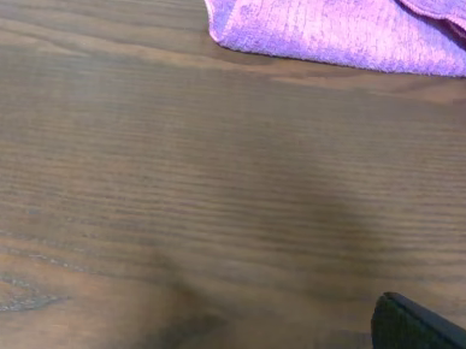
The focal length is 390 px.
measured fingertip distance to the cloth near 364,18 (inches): 11
